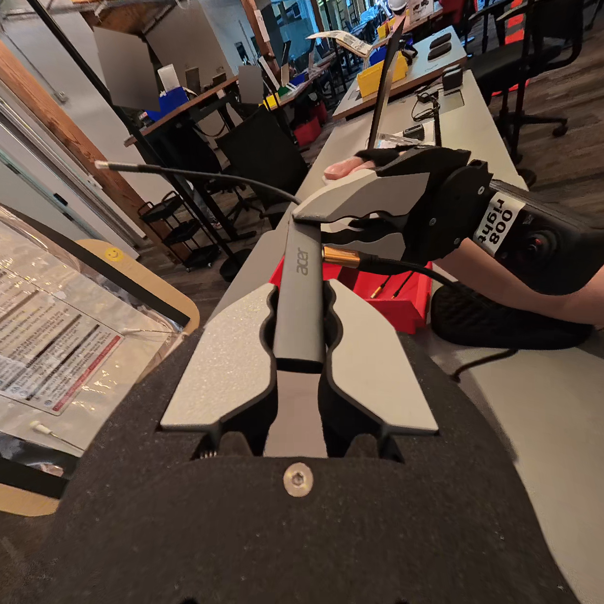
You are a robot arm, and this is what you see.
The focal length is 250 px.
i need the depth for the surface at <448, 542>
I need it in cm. The camera is separated from the surface at <448, 542> by 4.2 cm.
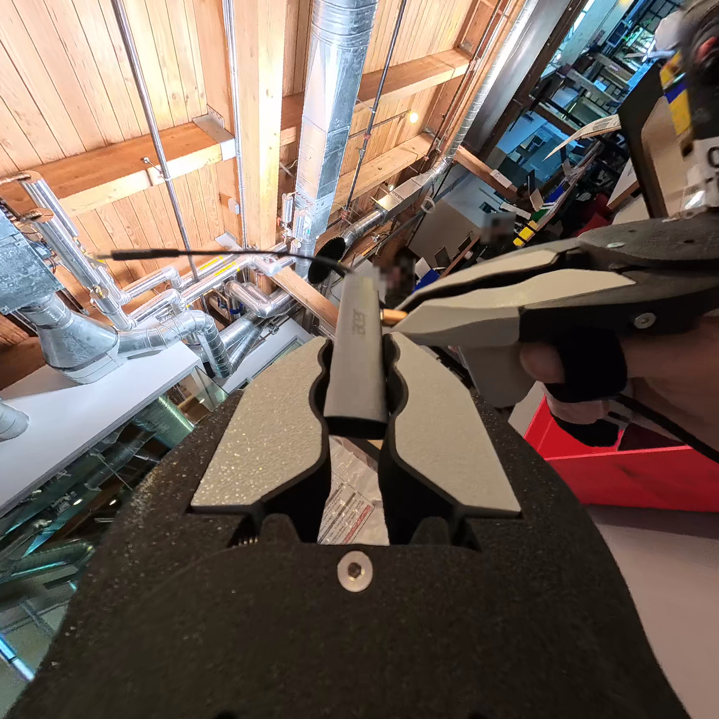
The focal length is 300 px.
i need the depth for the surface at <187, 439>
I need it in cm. The camera is separated from the surface at <187, 439> by 7.7 cm.
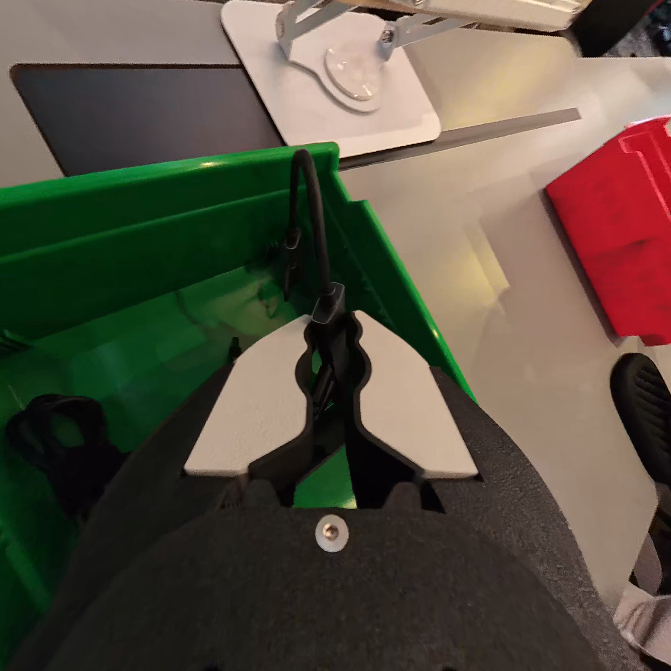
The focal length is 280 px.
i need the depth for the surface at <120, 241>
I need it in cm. The camera is separated from the surface at <120, 241> by 13.1 cm.
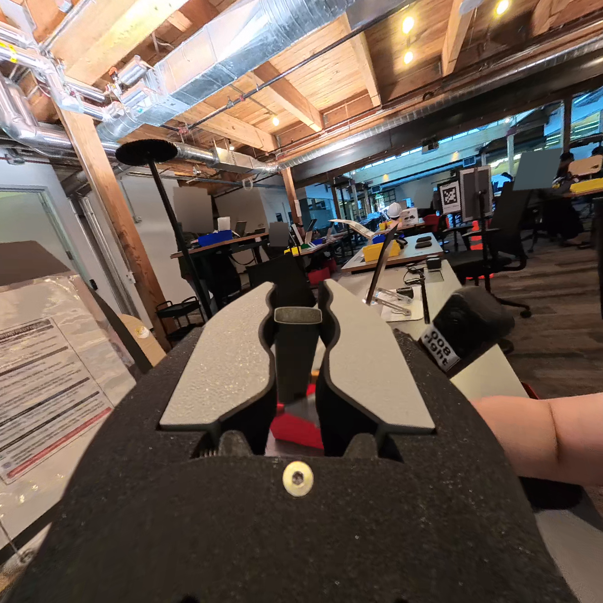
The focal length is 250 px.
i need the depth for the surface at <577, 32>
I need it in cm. The camera is separated from the surface at <577, 32> by 380.4 cm.
